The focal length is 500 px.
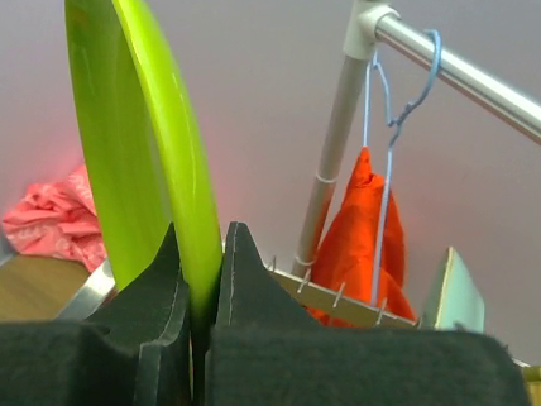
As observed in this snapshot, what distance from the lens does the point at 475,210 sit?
2.049ft

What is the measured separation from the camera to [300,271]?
0.584 metres

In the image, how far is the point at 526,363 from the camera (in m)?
0.716

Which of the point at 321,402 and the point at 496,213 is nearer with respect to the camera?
the point at 321,402

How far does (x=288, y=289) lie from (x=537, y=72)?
331 mm

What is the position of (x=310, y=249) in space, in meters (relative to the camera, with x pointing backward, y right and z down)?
(-0.559, 0.043, 0.051)

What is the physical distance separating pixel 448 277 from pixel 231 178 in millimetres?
577

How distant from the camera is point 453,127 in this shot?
1.903 ft

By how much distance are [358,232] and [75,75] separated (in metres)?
0.360

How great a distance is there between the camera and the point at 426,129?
598 millimetres

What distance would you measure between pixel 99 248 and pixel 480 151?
60.5cm

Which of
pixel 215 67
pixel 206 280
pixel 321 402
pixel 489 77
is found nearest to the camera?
pixel 321 402

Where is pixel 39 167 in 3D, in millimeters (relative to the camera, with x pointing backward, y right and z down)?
(-877, -423, -64)

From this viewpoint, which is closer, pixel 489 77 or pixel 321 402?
pixel 321 402

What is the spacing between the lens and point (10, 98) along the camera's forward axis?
75.8 centimetres

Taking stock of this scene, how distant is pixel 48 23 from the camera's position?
2.487 feet

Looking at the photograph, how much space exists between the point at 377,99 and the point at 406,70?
5.3cm

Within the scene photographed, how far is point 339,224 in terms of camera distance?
0.535m

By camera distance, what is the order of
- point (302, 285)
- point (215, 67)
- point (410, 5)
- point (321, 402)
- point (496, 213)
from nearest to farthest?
point (321, 402) < point (302, 285) < point (410, 5) < point (496, 213) < point (215, 67)

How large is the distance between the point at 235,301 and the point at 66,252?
843 mm

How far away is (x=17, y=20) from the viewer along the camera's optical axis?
708 mm

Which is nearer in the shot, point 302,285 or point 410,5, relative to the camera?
point 302,285

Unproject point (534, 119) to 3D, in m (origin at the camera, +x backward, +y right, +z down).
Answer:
(-0.276, 0.142, -0.046)
